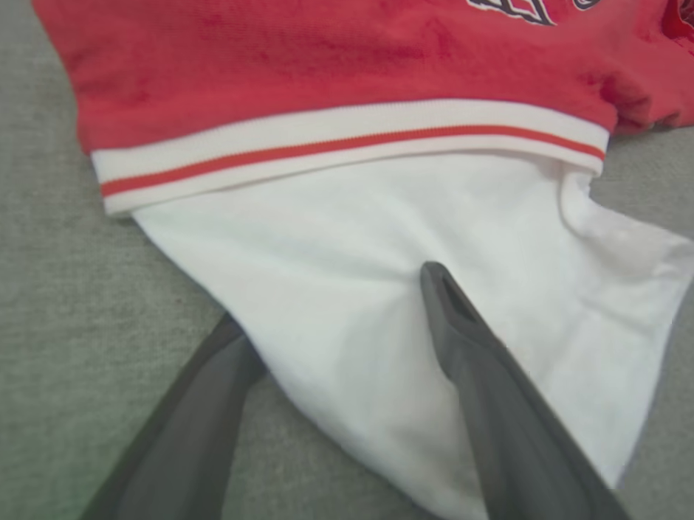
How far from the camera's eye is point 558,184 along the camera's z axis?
0.475 feet

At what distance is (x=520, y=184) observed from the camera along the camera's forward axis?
135 mm

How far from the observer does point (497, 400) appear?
6.4 cm

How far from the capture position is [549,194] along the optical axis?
5.58 inches

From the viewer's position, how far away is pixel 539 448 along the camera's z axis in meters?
0.056
